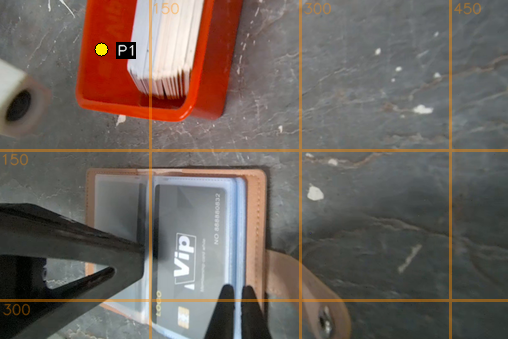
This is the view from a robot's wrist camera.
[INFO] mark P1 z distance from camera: 139 millimetres
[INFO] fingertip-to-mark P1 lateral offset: 87 millimetres left
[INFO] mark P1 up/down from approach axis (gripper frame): 93 millimetres up
